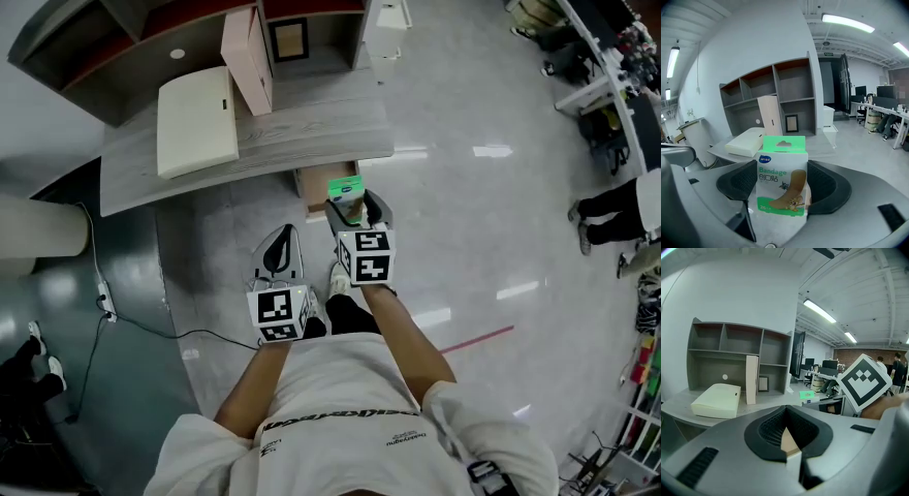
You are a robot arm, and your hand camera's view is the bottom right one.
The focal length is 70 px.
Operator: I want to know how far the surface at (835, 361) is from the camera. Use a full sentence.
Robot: The distance from the camera to the surface at (835, 361) comes out to 7.0 ft.
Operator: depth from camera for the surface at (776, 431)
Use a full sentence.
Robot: Relative to the camera, the surface at (776, 431) sits at a depth of 0.3 ft.
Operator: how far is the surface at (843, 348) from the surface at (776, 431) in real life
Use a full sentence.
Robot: The direct distance between the surface at (776, 431) and the surface at (843, 348) works out to 19.0 ft.
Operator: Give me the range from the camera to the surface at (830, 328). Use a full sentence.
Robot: The distance from the camera to the surface at (830, 328) comes out to 8.9 ft.
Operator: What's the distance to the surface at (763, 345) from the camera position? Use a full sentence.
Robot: The camera sees the surface at (763, 345) at a depth of 2.1 ft.
